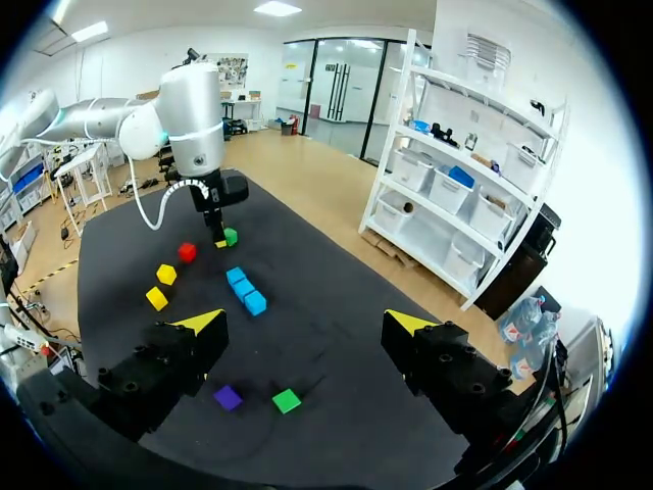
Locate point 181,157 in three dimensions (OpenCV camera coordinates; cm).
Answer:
(-21.2, -12.9, 28.6)

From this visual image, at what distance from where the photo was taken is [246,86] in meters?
3.325

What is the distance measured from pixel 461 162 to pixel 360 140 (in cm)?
232.5

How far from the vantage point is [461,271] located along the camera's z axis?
128.8 centimetres

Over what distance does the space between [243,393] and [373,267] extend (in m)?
1.427

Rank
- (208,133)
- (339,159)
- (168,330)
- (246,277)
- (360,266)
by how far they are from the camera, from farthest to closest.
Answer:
(339,159)
(360,266)
(246,277)
(208,133)
(168,330)

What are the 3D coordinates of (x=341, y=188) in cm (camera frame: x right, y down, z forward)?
(34.2, -58.0, 248.6)

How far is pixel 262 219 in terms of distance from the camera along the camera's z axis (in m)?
0.604

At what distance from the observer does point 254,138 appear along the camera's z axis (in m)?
3.570

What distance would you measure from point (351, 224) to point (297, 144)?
7.500ft

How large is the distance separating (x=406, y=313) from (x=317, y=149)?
137.58 inches

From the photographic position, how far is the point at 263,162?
108.91 inches

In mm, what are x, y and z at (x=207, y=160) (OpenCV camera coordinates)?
(-172, -127, 311)

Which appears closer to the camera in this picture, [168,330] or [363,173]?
[168,330]

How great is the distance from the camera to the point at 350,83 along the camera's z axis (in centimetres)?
289.6

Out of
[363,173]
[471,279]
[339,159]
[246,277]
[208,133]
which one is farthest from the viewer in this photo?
[339,159]

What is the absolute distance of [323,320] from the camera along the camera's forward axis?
1.293ft

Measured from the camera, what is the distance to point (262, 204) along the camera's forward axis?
66.2 cm

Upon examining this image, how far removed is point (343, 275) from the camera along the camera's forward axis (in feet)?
1.611

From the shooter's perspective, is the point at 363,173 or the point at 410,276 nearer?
the point at 410,276

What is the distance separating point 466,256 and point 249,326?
1.479m

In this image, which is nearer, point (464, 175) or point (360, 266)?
point (360, 266)

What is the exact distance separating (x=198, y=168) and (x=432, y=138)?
4.635ft
